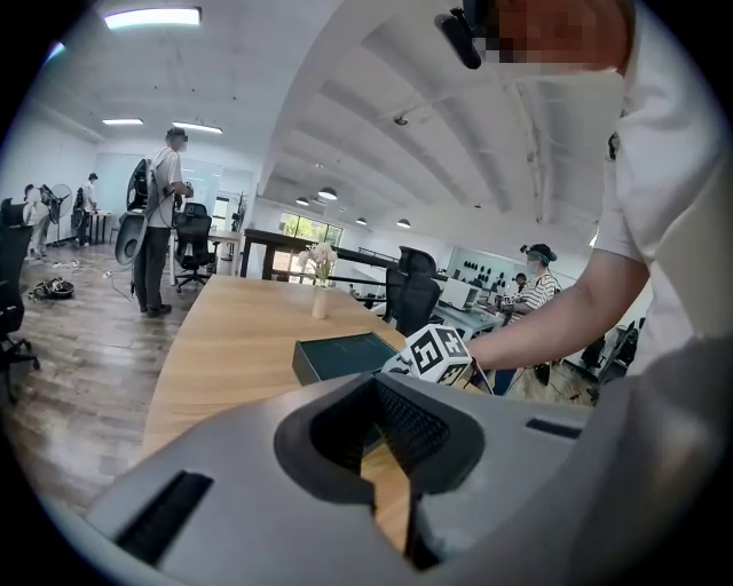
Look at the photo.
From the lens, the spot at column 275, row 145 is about 1.82 m away.
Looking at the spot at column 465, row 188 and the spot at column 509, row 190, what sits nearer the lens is the spot at column 509, row 190.
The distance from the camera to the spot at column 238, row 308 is 0.55 m.
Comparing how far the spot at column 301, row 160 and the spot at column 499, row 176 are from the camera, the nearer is the spot at column 499, row 176.
